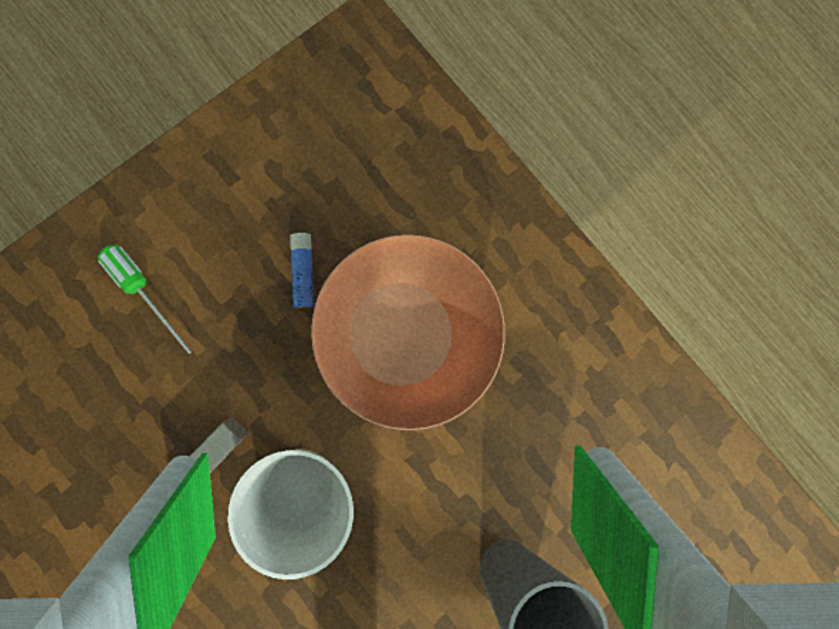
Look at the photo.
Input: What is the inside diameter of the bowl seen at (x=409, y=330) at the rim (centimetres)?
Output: 14.9
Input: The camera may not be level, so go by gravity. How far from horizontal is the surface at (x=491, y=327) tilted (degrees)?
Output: 73
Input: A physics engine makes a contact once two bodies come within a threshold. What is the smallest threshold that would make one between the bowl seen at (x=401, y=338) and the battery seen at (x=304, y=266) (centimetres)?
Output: 2.3
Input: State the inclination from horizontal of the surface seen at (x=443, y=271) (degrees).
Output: 59
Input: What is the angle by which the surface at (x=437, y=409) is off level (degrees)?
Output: 68
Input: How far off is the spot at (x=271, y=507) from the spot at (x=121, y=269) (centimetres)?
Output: 23.7
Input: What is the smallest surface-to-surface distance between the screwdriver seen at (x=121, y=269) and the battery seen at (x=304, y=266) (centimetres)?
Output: 9.3
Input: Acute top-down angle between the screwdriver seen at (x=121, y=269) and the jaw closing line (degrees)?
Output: 51
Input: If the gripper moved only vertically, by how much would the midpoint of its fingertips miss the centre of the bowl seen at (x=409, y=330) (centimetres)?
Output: 6.3
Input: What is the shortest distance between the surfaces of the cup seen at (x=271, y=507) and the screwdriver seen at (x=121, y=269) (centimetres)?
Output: 11.3
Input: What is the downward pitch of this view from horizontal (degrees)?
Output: 80
